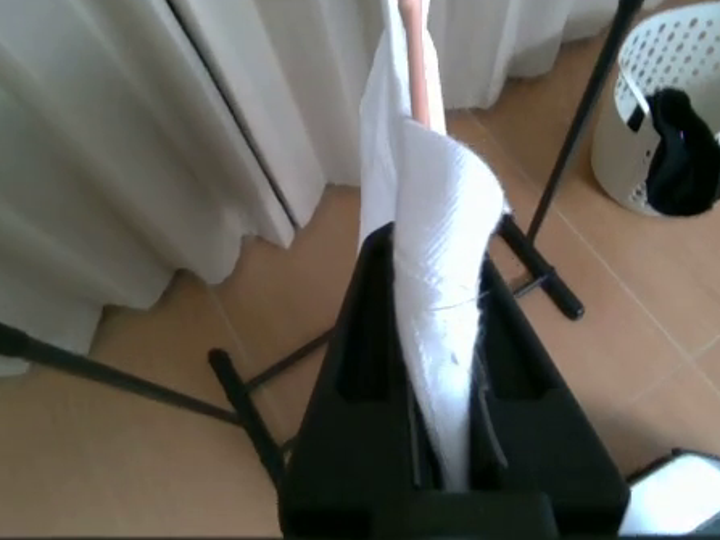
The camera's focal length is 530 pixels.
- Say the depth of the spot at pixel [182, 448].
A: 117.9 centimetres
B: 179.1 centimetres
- A: 117.9 centimetres
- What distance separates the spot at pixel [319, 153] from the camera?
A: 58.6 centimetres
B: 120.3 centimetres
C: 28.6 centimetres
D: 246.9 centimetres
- B: 120.3 centimetres
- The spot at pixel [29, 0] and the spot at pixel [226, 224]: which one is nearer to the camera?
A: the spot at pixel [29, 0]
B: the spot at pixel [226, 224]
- A: the spot at pixel [29, 0]
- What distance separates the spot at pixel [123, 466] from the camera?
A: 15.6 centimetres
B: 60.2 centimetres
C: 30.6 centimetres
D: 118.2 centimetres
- D: 118.2 centimetres
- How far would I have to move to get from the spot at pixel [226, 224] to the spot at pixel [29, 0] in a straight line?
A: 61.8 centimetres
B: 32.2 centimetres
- A: 61.8 centimetres
